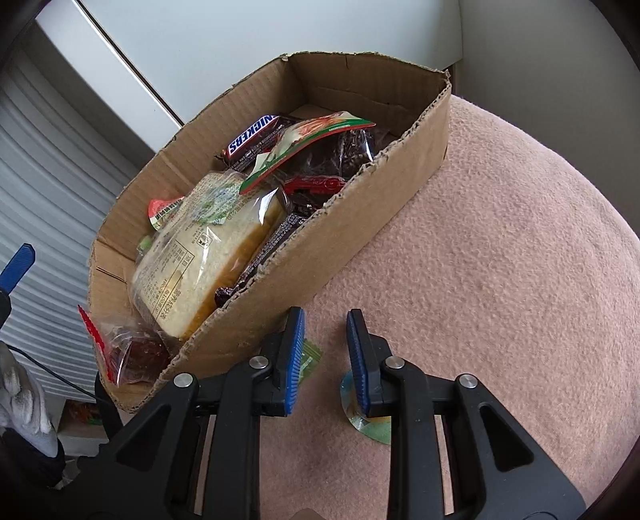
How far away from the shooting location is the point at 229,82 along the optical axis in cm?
20.6

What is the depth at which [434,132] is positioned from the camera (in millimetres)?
99

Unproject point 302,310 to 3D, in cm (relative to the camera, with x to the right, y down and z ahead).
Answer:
(-0.9, 2.7, 11.4)

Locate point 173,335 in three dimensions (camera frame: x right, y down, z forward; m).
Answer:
(-0.076, 0.043, 0.106)

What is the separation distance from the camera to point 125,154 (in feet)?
0.860

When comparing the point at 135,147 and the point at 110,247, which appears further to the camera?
the point at 135,147

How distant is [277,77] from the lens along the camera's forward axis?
0.594 ft

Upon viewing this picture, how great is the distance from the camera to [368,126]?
109 millimetres

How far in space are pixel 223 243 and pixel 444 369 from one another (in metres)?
0.125

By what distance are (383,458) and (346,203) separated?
0.120m

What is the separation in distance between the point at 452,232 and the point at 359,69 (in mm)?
129

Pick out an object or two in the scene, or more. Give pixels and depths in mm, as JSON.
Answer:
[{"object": "pink cloth", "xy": [500, 240], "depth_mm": 112}, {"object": "green-and-red snack bag", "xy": [311, 137], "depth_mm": 113}, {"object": "wrapped bread loaf", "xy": [200, 260], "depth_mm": 111}, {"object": "green candy wrapper", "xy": [310, 358], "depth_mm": 117}, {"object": "cardboard box", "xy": [360, 224], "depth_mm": 109}]

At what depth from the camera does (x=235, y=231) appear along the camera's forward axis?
0.387 ft

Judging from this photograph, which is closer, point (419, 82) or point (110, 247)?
point (419, 82)

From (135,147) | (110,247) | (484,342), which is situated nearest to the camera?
(484,342)

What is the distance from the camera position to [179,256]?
11.8 cm

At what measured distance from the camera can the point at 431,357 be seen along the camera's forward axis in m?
0.103

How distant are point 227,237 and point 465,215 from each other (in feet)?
0.430
